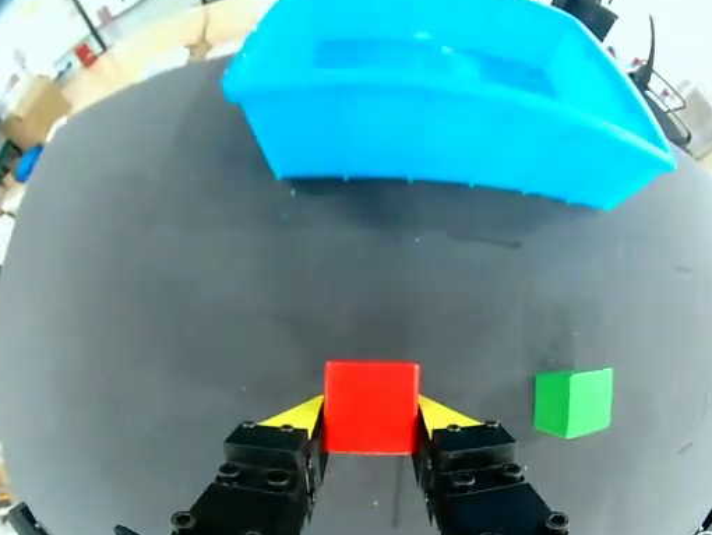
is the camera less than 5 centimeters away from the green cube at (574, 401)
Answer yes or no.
no

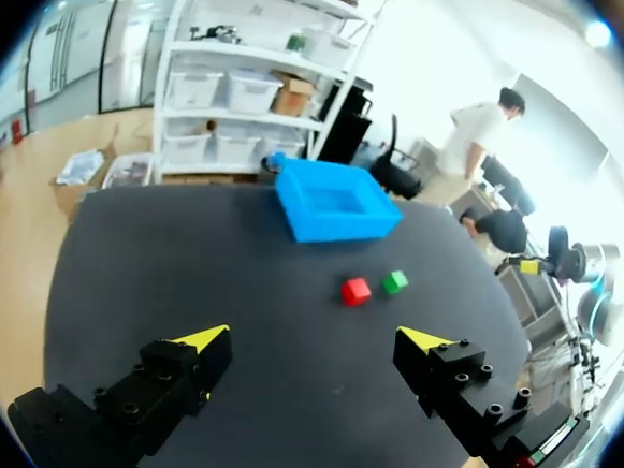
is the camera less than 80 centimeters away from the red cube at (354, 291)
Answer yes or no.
yes

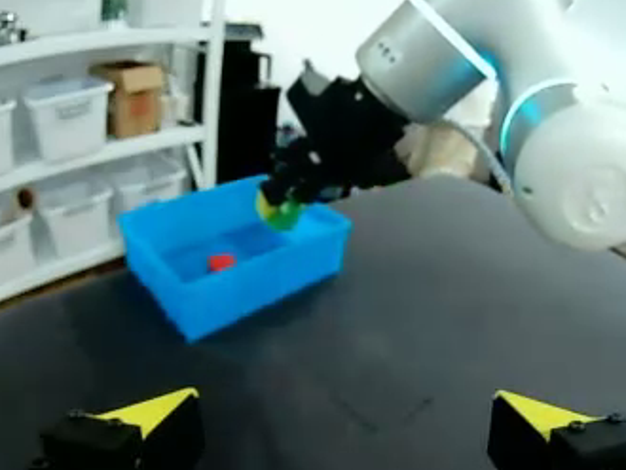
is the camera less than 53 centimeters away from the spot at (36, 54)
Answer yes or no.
no

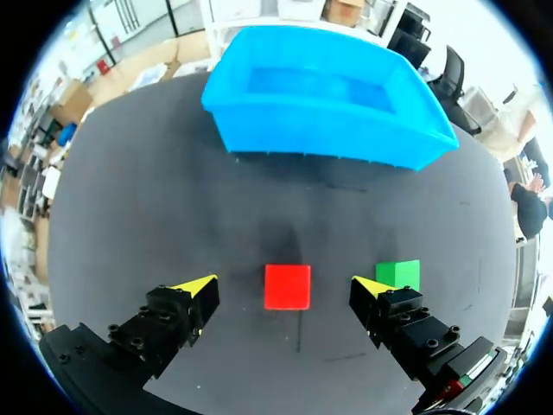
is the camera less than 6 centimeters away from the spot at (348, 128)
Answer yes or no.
no

